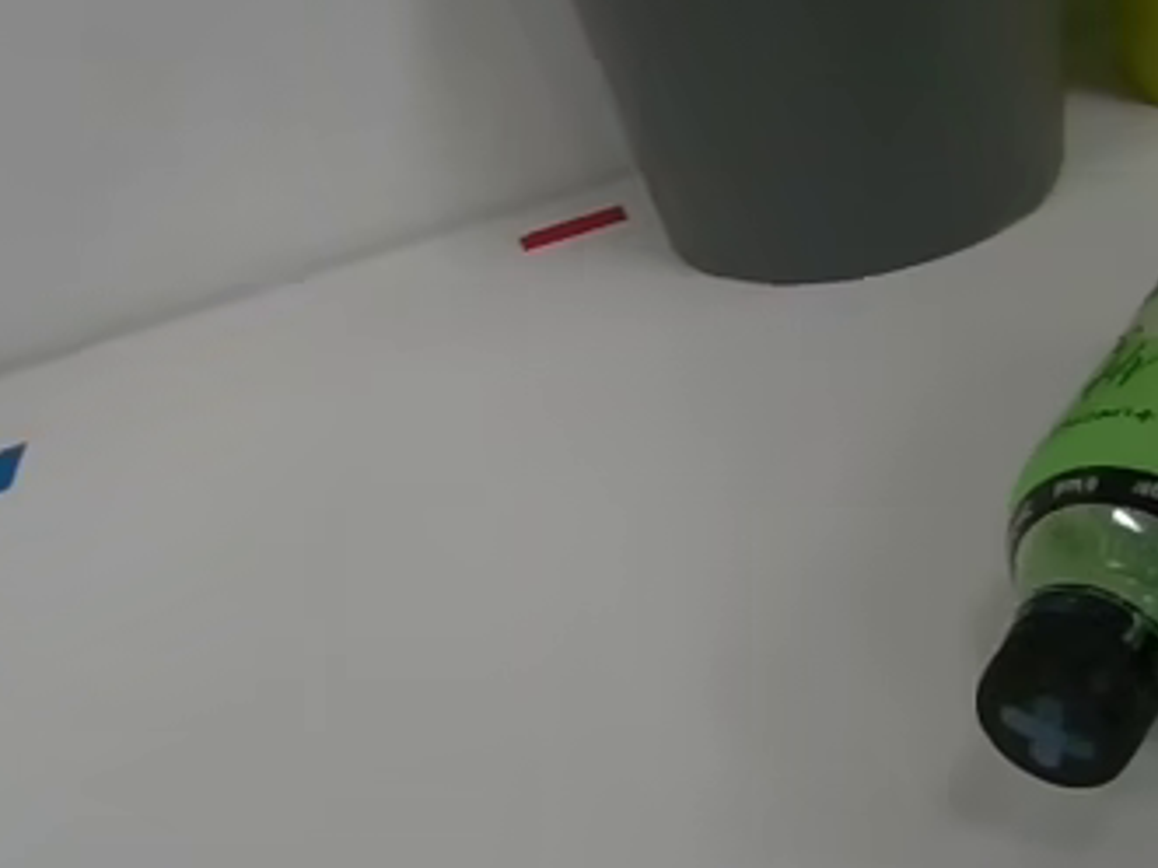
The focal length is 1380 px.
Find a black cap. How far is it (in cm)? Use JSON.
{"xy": [1072, 684], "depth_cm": 23.9}
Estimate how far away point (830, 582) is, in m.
0.34
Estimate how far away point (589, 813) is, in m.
0.30
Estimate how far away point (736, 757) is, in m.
0.30
